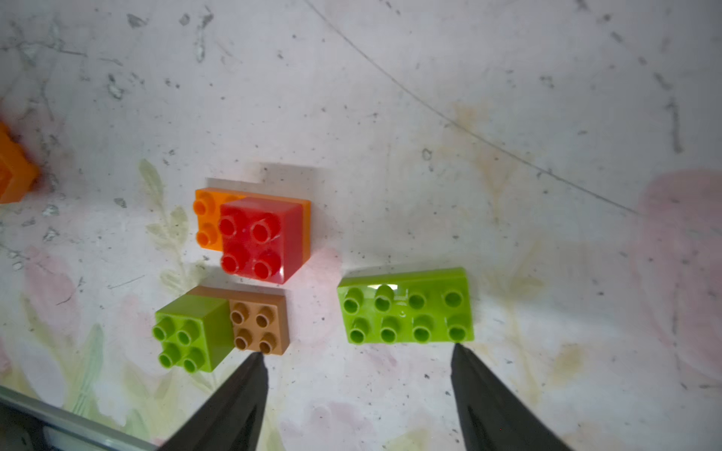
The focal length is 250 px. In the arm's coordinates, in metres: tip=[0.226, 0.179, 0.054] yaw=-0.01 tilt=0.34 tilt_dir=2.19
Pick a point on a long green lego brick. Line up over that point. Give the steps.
Long green lego brick: pixel (410, 307)
Going straight down, the gripper lands at: (372, 316)
Offset right in the image ≈ 0.018 m
Offset up in the image ≈ 0.008 m
Image right, in the arm's axes = (cos(yaw), sin(yaw)) = (cos(-0.01), sin(-0.01)) = (1.000, -0.010)
Image up, in the arm's axes = (-sin(yaw), cos(yaw)) = (0.010, 1.000)
Move = offset right · image right + offset up · image up = 0.018 · (1.000, -0.010) + 0.008 · (0.010, 1.000) = (0.018, 0.008) m
Target = tip + move = (0.226, 0.179) + (0.018, 0.008) = (0.244, 0.187) m
Distance to move = √(0.018² + 0.008²) = 0.01970 m
Lined up before the move (within 0.02 m)? 0.01970 < 0.02, so yes
